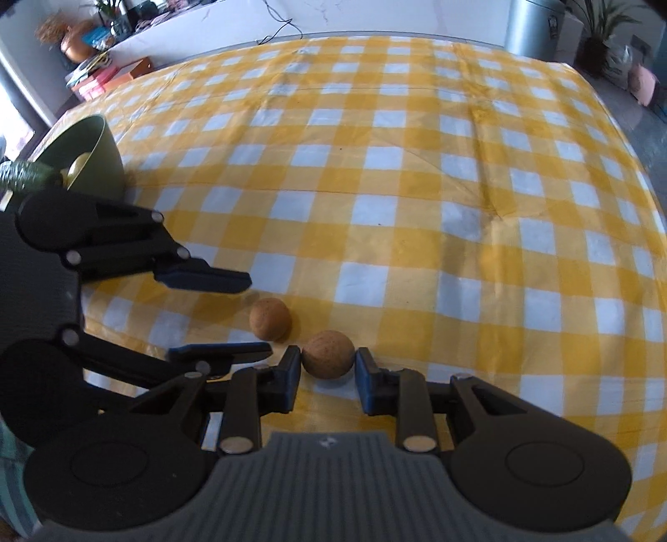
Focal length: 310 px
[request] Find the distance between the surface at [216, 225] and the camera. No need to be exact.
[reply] 23 centimetres
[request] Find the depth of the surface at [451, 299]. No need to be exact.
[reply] 18 centimetres
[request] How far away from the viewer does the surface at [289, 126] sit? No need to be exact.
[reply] 27 centimetres
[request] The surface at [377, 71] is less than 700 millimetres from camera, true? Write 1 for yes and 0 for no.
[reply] 1
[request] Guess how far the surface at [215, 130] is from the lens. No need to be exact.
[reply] 29 centimetres
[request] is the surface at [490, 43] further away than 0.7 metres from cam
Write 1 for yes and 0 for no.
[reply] 1
